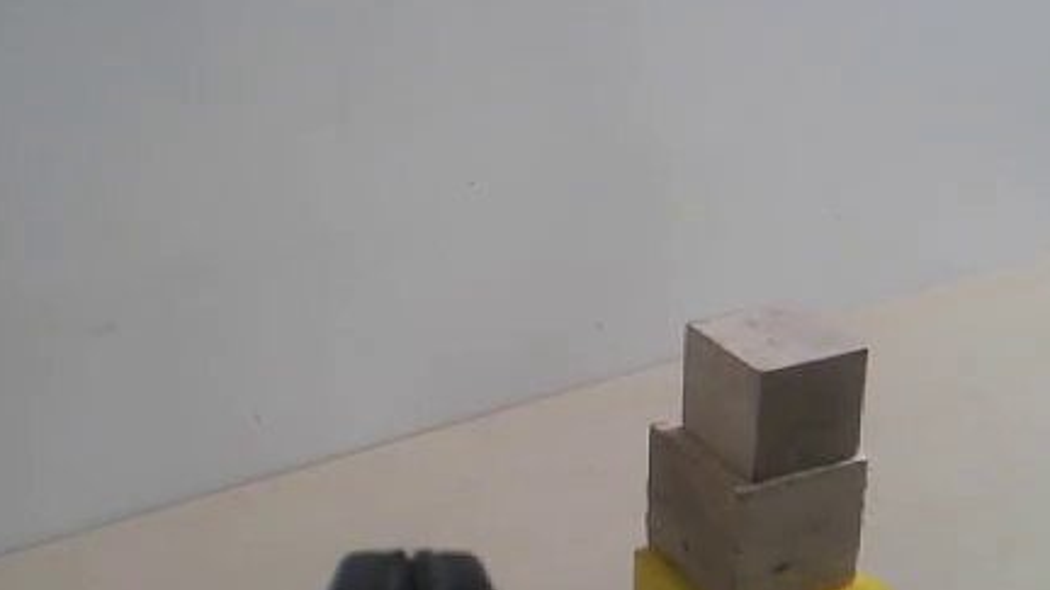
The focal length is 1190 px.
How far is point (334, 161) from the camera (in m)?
0.694
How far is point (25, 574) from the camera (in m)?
0.671
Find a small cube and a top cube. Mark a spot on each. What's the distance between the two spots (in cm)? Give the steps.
Small cube: pixel (771, 545), depth: about 37.4 cm
Top cube: pixel (771, 377), depth: about 35.1 cm
Difference in the image plane: about 5.4 cm
Depth difference = 37.4 - 35.1 = 2.3 cm
Total distance = sqrt(difference in the image plane^2 + depth difference^2) = sqrt(5.4^2 + 2.3^2) = 5.9 cm
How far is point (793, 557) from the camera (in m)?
0.380
